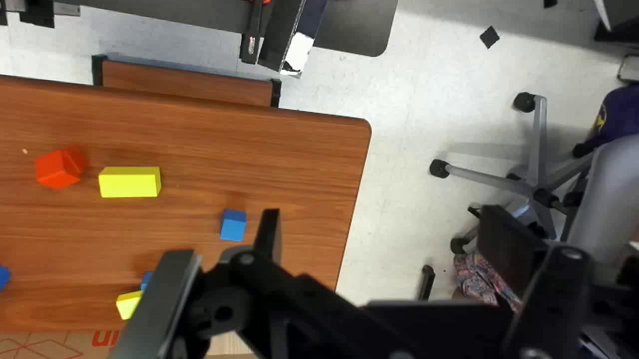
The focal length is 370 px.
(1) To help someone find the yellow block near (x=130, y=182), should I tell them to look left of the blue cube near (x=233, y=217) in the image?
Solution: Yes
(2) In a mirror-image copy of this picture, where would the yellow block near (x=130, y=182) be relative to the blue cube near (x=233, y=217): right or left?
Solution: Right
